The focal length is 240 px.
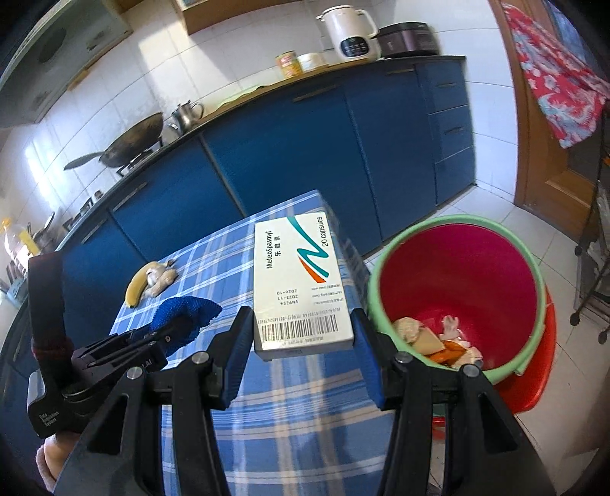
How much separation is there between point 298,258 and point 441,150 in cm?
110.7

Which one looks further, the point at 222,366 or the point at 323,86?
the point at 323,86

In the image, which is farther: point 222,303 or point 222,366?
point 222,303

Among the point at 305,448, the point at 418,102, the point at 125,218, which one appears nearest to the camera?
the point at 305,448

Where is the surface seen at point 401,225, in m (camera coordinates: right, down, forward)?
(0.455, -0.128, 1.021)

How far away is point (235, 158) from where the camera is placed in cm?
63.5

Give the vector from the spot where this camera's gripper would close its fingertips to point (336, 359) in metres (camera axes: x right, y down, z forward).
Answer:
(0.030, 0.065, 0.076)

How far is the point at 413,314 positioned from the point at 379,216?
599 millimetres

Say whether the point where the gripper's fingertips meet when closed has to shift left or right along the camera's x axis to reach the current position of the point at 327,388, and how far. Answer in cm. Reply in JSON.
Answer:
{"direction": "right", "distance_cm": 2.1}

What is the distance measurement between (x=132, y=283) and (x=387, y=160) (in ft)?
3.059

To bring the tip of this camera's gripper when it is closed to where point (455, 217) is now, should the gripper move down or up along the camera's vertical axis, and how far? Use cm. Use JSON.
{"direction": "up", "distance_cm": 9.0}

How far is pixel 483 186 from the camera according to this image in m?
1.046

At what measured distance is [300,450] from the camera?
0.145 m

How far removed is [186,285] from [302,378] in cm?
30.9

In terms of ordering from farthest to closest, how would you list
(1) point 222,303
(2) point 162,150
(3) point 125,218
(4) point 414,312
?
(3) point 125,218
(2) point 162,150
(4) point 414,312
(1) point 222,303

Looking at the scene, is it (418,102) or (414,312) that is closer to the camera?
(414,312)

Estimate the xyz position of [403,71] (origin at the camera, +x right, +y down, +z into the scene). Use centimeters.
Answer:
(38.4, -69.4, 63.5)

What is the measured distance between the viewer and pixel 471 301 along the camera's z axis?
349 mm

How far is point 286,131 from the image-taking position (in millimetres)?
645

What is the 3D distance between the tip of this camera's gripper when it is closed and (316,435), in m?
0.120

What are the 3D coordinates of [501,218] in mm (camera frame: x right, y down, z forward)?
(1007, -176, 863)

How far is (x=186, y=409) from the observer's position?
0.050 metres

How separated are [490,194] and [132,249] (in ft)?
5.652

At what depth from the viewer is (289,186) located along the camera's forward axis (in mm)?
742

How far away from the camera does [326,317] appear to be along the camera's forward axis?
112 mm

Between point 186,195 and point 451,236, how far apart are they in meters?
0.685

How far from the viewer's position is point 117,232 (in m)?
0.589
